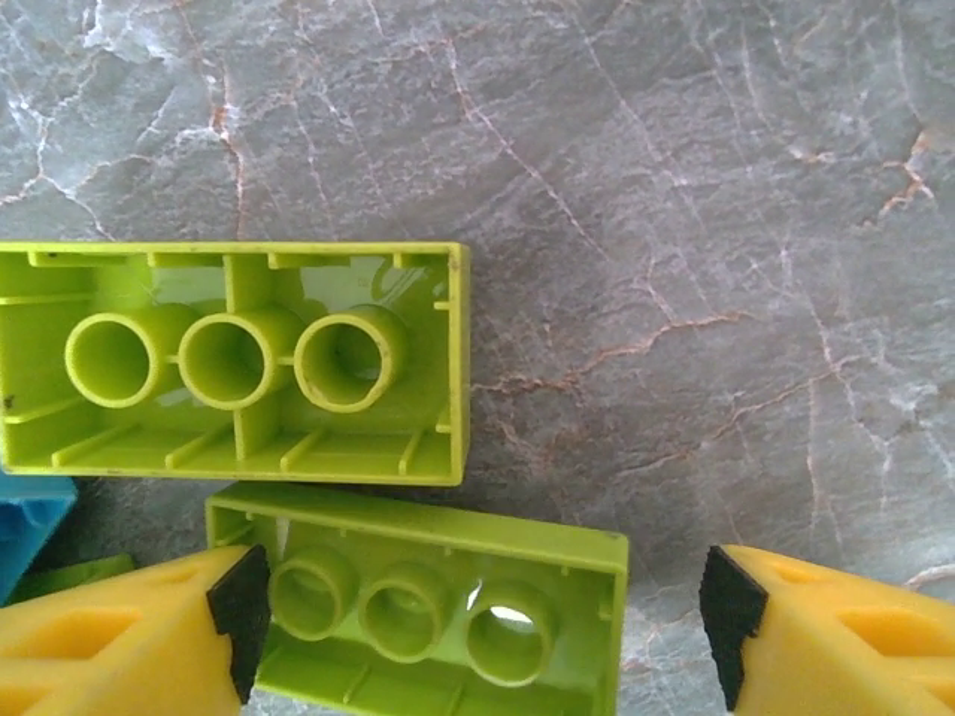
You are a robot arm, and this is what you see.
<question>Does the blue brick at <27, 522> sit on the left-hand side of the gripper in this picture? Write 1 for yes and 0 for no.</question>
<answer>1</answer>
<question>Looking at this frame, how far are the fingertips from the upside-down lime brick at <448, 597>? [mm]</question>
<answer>Roughly 7 mm.</answer>
